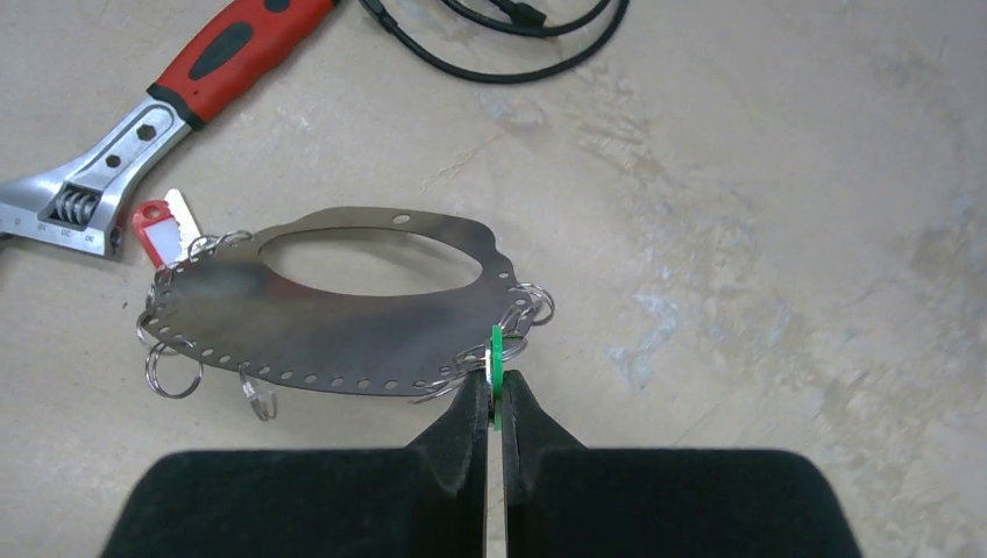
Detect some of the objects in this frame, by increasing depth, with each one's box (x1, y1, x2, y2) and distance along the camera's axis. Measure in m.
1. metal key holder plate: [142, 207, 535, 396]; 0.212 m
2. red adjustable wrench: [0, 0, 336, 257]; 0.235 m
3. metal key ring: [145, 342, 204, 400]; 0.244 m
4. red key: [132, 200, 183, 269]; 0.251 m
5. metal key ring: [187, 235, 219, 262]; 0.254 m
6. metal key ring: [216, 229, 255, 245]; 0.259 m
7. black cable: [360, 0, 630, 85]; 0.285 m
8. black cable: [441, 0, 611, 38]; 0.298 m

